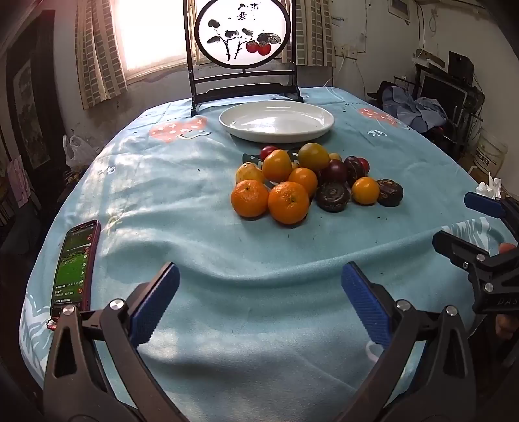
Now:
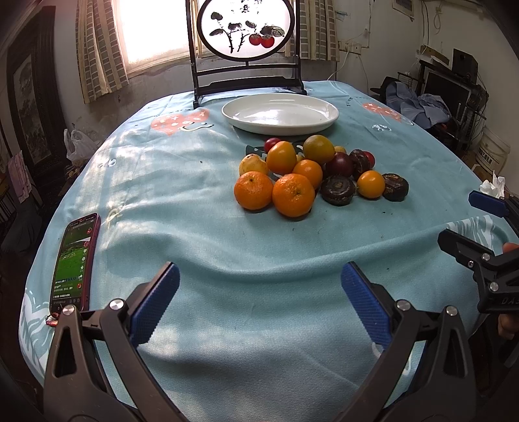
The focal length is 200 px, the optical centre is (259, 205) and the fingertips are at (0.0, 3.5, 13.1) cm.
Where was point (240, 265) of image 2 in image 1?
[237, 271]
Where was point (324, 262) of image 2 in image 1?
[318, 267]
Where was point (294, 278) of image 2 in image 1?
[289, 283]
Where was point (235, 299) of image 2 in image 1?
[232, 303]
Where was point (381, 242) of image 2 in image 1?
[375, 247]
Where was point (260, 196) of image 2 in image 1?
[256, 204]
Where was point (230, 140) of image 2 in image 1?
[227, 148]
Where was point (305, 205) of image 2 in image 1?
[300, 212]
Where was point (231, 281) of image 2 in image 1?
[228, 286]
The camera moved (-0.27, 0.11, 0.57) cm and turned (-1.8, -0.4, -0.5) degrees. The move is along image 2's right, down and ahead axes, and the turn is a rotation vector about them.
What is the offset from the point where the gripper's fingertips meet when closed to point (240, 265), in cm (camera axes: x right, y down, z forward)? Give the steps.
Match in image 1: (237, 271)
Lens distortion: small
Without the rotation = (237, 271) rotated by (1.8, 0.4, 0.5) degrees = (238, 264)
Disparity in x = 238 - 240 = -2 px, too small to triangulate
Depth ≈ 16.5 cm
Right of the camera ≈ -1.6 cm
Down from the camera ≈ 5.1 cm
Offset = (right, down, depth) - fingertips = (-1.6, 5.1, 16.5) - (0.0, 3.5, 13.1) = (-1.6, 1.6, 3.4) cm
Is that point where the fingertips would close? no
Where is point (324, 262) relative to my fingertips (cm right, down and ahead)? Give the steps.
Match in image 1: (318, 267)
Lens distortion: small
Without the rotation = (318, 267) rotated by (1.8, 0.4, 0.5) degrees = (318, 261)
Disparity in x = 318 - 324 = -6 px, too small to triangulate
Depth ≈ 14.9 cm
Right of the camera ≈ 5.2 cm
Down from the camera ≈ 4.5 cm
Offset = (right, down, depth) - fingertips = (5.2, 4.5, 14.9) - (0.0, 3.5, 13.1) = (5.2, 1.0, 1.8) cm
Is that point where the fingertips would close? no
